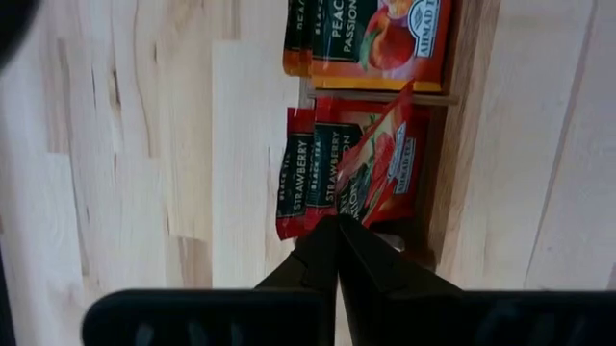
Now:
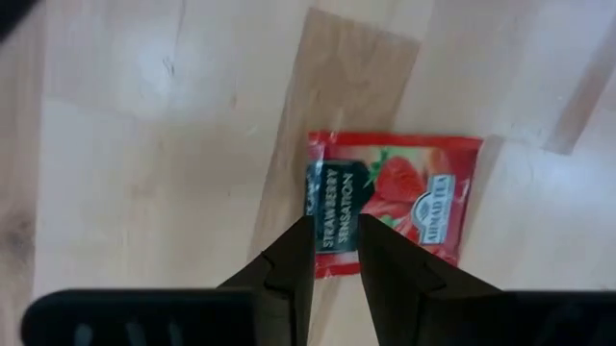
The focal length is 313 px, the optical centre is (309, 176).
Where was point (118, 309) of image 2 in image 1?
on the gripper
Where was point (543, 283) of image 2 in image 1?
out of view
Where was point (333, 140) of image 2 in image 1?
out of view
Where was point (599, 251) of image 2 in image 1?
out of view
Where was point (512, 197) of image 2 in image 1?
out of view
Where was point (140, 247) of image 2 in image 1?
out of view
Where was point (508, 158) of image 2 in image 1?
out of view
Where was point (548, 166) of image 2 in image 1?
out of view
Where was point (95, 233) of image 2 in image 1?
out of view
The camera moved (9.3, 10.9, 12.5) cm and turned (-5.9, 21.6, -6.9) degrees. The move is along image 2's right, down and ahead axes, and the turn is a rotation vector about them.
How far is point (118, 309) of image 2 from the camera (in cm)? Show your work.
Same point in image 1: it moves with the camera, so can't triangulate
Depth by eye ≈ 3.5 cm
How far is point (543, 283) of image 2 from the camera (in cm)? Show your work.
Same point in image 1: out of view, so can't triangulate
Depth by eye ≈ 16.6 cm
